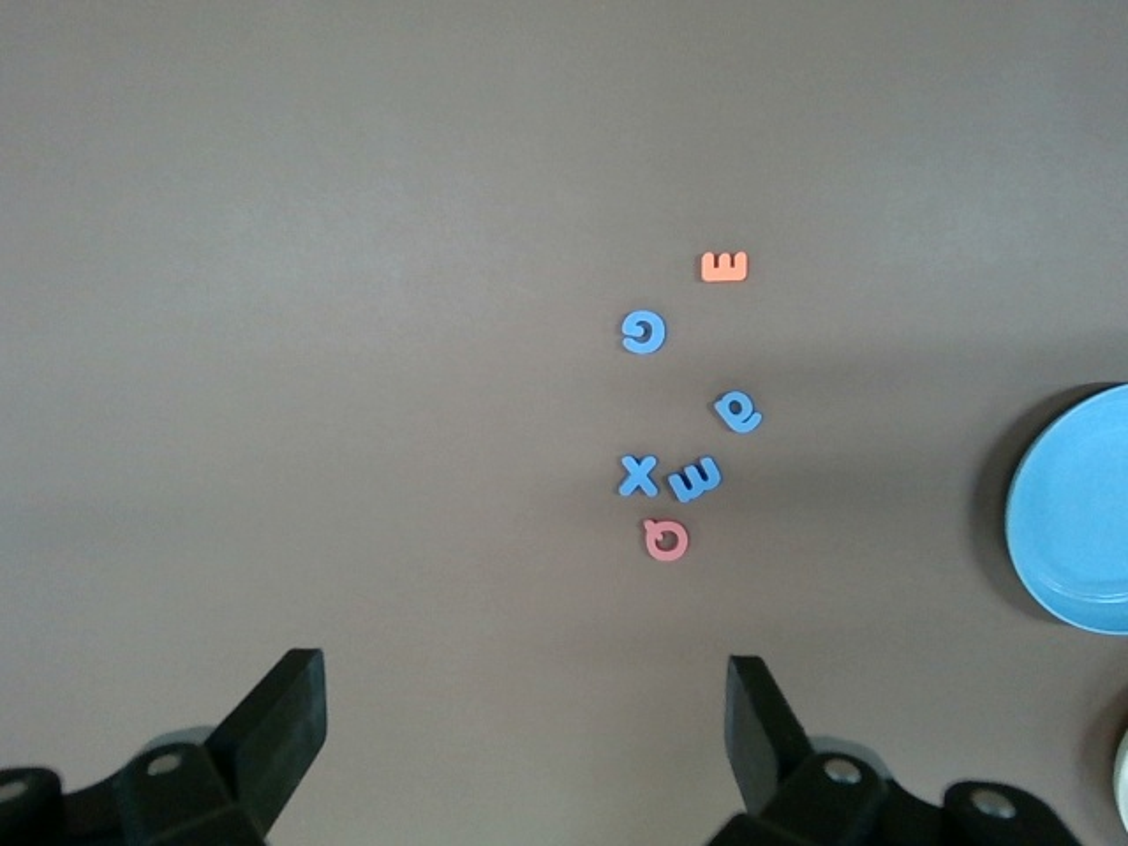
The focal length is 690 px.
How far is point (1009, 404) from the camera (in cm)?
52.0
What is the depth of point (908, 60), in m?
0.479
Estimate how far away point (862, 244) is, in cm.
50.1
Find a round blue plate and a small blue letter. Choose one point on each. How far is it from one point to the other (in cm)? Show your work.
Round blue plate: pixel (1067, 503), depth ≈ 52.8 cm
Small blue letter: pixel (734, 406), depth ≈ 52.3 cm
Offset in the image plane ≈ 27.3 cm
Depth offset = 52.8 − 52.3 = 0.5 cm
Distance = √(offset in the image plane² + depth offset²) = √(27.3² + 0.5²) = 27.3 cm
